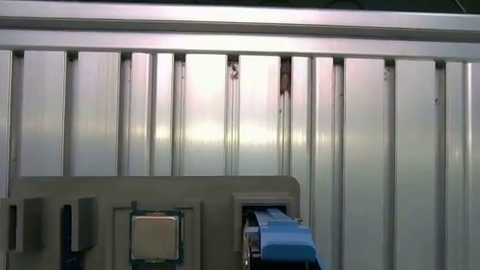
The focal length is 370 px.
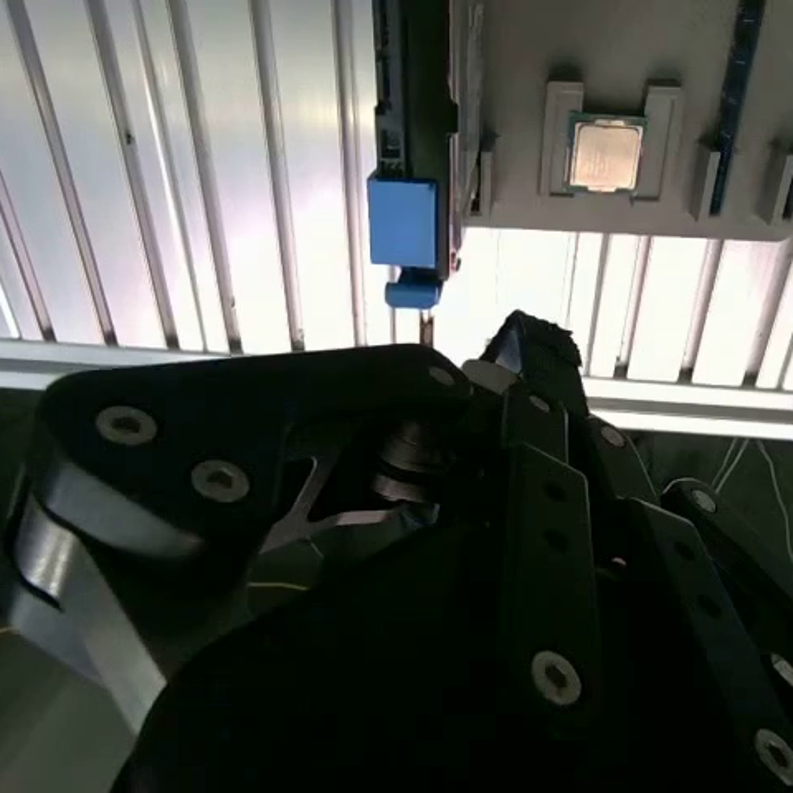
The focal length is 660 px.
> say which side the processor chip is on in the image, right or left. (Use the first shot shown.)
Left
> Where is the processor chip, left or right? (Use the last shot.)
Right
